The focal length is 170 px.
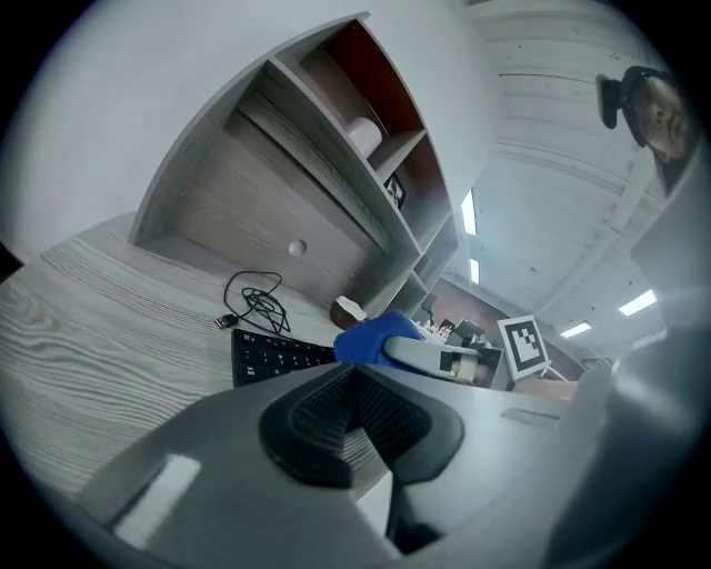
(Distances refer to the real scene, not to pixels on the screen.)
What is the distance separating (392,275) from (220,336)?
519mm

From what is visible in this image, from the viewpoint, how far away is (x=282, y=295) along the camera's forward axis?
1.282 feet

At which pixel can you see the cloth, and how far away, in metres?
(372,339), 0.185 metres

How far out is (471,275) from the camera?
3682mm

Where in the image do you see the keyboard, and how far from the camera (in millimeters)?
[278, 358], 164 millimeters

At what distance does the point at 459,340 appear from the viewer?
6.975 feet

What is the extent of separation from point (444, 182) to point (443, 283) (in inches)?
193.24

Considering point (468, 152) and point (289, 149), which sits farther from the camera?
point (468, 152)

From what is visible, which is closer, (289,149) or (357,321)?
(289,149)

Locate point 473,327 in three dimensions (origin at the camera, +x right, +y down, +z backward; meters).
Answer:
(1.766, 0.629, -2.090)

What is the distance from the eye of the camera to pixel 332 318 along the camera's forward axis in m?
0.46

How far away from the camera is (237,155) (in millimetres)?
244

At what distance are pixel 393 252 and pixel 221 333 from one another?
0.57 meters

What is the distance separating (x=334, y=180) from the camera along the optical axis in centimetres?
37.4

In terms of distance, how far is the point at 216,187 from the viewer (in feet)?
0.83

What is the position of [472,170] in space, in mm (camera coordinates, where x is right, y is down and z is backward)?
(708, -672, -749)

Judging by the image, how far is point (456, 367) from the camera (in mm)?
144

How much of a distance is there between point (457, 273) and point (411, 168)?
482.2 centimetres

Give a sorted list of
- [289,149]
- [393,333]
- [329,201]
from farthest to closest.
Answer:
[329,201]
[289,149]
[393,333]
